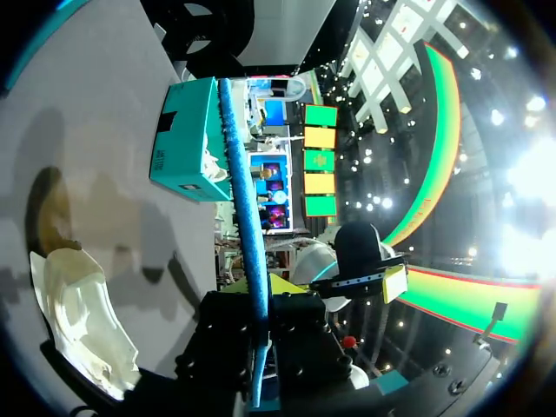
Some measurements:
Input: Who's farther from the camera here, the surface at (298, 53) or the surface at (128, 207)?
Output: The surface at (298, 53)
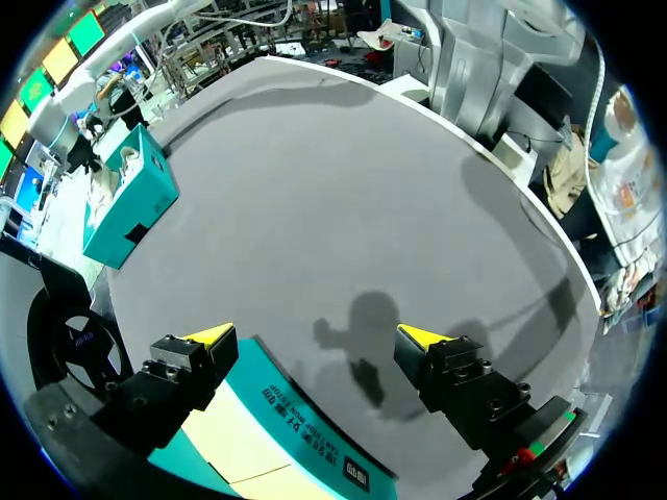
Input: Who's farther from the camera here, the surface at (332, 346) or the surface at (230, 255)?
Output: The surface at (230, 255)
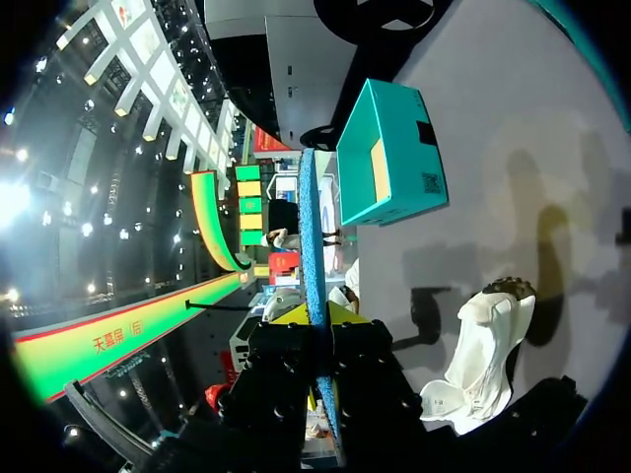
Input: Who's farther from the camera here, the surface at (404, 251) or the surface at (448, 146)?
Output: The surface at (404, 251)
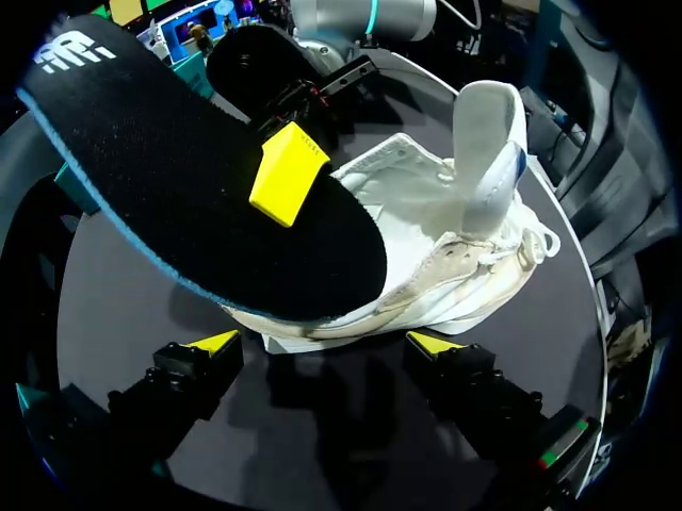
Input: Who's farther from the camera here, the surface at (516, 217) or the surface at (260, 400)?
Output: The surface at (260, 400)
